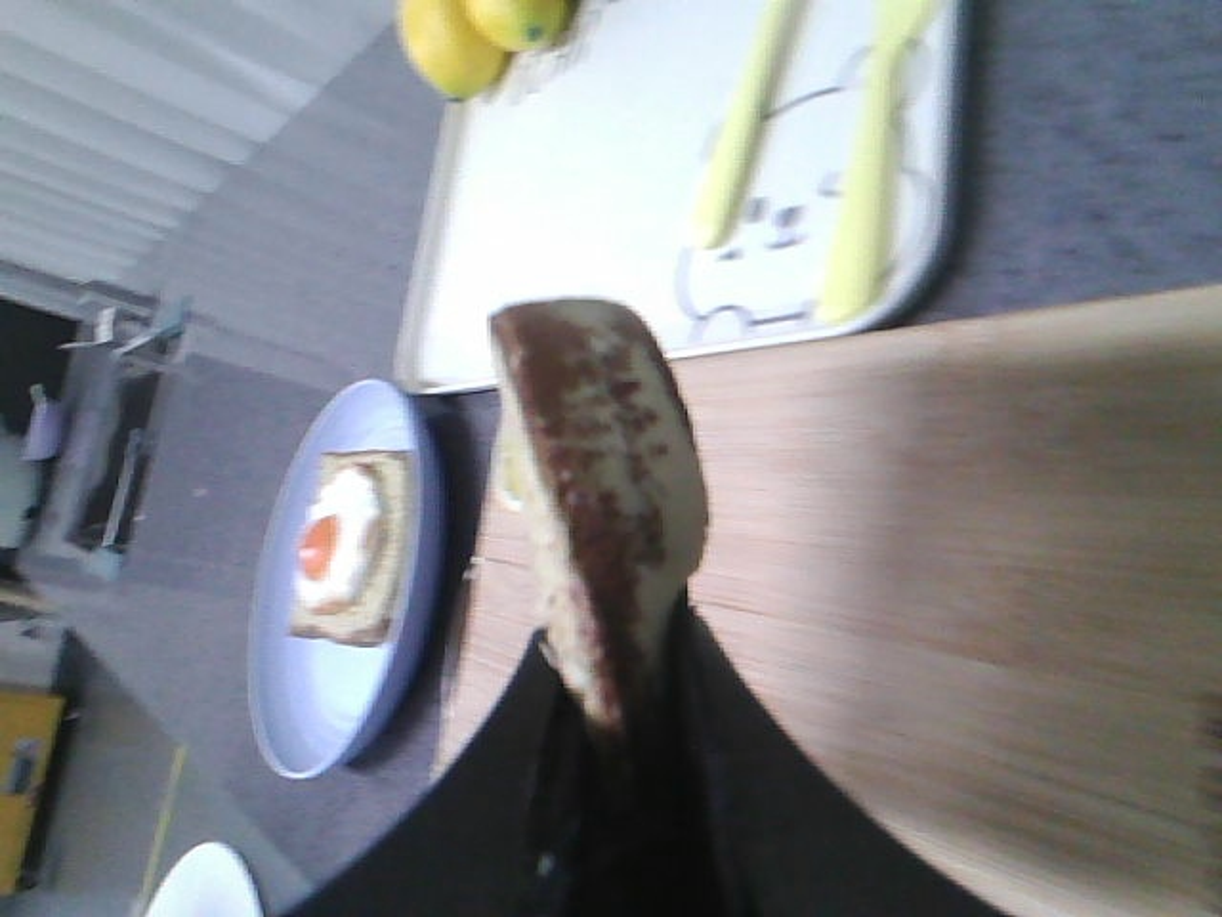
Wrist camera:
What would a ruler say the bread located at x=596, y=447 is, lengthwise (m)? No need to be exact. 0.04 meters.
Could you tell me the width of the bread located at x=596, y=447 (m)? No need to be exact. 0.02 meters.
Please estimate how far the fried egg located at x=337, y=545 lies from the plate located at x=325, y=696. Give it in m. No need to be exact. 0.10 meters.
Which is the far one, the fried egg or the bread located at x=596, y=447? The fried egg.
